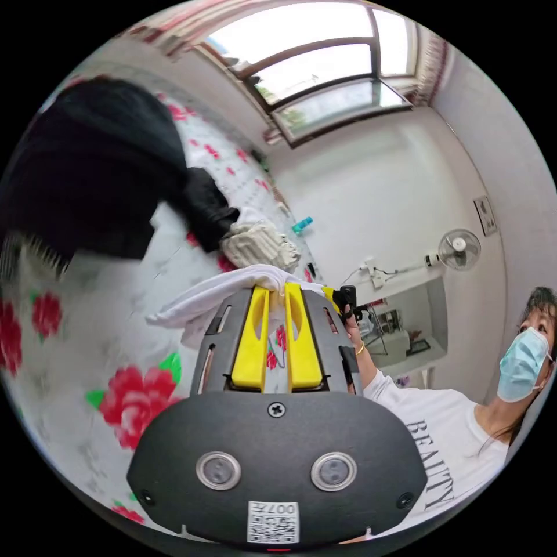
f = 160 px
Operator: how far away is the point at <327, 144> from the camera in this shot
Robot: 1395 mm
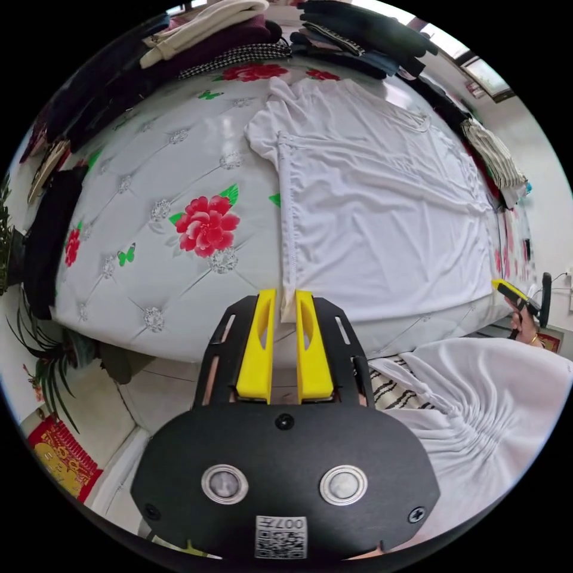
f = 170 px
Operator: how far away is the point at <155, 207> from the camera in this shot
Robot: 169 mm
